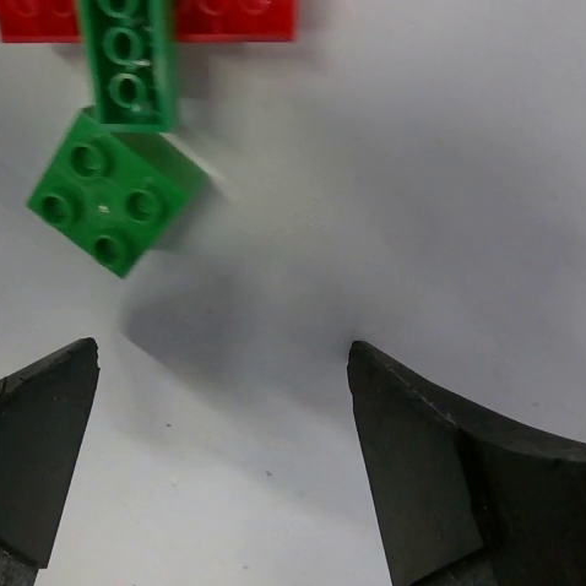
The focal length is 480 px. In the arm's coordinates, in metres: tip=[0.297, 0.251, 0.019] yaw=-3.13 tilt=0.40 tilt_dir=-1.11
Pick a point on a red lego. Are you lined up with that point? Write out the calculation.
Red lego: pixel (205, 21)
Spot straight below the gripper: (225, 338)
Gap right in the image ≈ 0.002 m
Gap up in the image ≈ 0.089 m
Image right, in the arm's axes = (cos(yaw), sin(yaw)) = (cos(-3.13), sin(-3.13)) = (-1.000, -0.012)
Image up, in the arm's axes = (-sin(yaw), cos(yaw)) = (0.012, -1.000)
Move = gap right · image right + gap up · image up = 0.002 · (-1.000, -0.012) + 0.089 · (0.012, -1.000) = (-0.001, -0.089) m
New position = tip + move = (0.297, 0.251) + (-0.001, -0.089) = (0.296, 0.162) m
Length of the move = √((-0.001)² + (-0.089)²) = 0.089 m
Lined up (within 0.02 m)? 0.089 ≥ 0.02, so no
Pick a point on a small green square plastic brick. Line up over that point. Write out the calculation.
Small green square plastic brick: pixel (112, 190)
Spot straight below the gripper: (225, 338)
Gap right in the image ≈ -0.022 m
Gap up in the image ≈ 0.054 m
Image right, in the arm's axes = (cos(yaw), sin(yaw)) = (cos(-3.13), sin(-3.13)) = (-1.000, -0.012)
Image up, in the arm's axes = (-sin(yaw), cos(yaw)) = (0.012, -1.000)
Move = gap right · image right + gap up · image up = -0.022 · (-1.000, -0.012) + 0.054 · (0.012, -1.000) = (0.023, -0.054) m
New position = tip + move = (0.297, 0.251) + (0.023, -0.054) = (0.320, 0.197) m
Length of the move = √(0.023² + (-0.054)²) = 0.059 m
Lined up already (within 0.02 m)? 0.059 ≥ 0.02, so no
